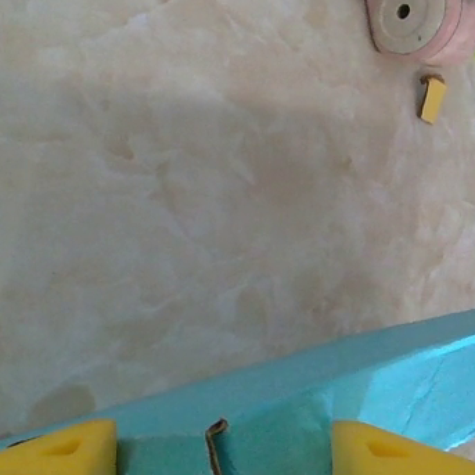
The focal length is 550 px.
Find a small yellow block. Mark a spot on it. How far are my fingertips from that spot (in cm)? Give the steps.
Where the fingertips would meet: at (222, 449), depth ≈ 9.4 cm
Small yellow block: at (435, 93), depth ≈ 38.6 cm
Ahead = object depth − fingertip depth = 38.6 − 9.4 = 29.2 cm
Right of the fingertips ≈ 15.4 cm
Down from the fingertips ≈ -14.6 cm
Total distance = √(ahead² + right² + down²) = √(29.2² + 15.4² + (-14.6)²) = 36.1 cm
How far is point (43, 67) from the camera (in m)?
0.199
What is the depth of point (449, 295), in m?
0.391
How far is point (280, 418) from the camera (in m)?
0.089
